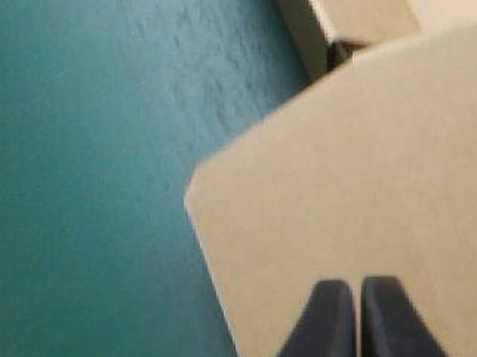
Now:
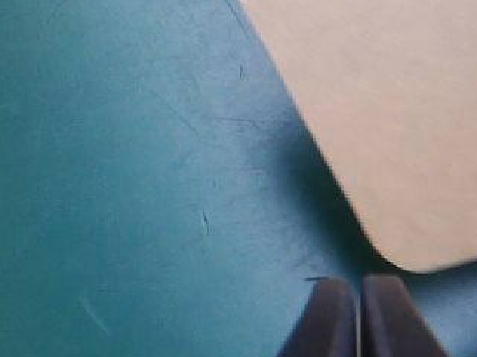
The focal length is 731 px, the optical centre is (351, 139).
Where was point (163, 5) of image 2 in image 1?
[193, 248]
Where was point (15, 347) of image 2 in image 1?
out of view
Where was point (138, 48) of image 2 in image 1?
[173, 288]
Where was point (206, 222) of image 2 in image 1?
out of view
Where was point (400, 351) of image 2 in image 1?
on the gripper
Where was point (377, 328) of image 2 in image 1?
on the gripper
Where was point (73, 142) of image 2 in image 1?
out of view
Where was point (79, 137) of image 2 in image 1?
out of view
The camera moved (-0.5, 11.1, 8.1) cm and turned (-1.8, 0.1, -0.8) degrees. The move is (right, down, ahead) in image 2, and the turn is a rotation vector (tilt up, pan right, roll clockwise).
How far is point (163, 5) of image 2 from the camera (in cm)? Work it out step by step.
In image 1: (193, 248)
Lens distortion: small
With the camera's turn undone = (193, 248) rotated by (1.8, -0.1, 0.8) degrees = (191, 222)
Disparity in y = 222 - 5 = 217 px
Pixels from centre = 222 - 139 = 83 px
Depth = (focal length * move down - pixels from centre * move ahead) / disparity = (731 * 11.1 - 83 * 8.1) / 217 = (8114.1 - 672.3) / 217 = 7441.8 / 217 = 34.3 cm
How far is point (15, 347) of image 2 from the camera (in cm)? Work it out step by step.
In image 1: out of view, so can't triangulate
Depth by eye ≈ 28.8 cm
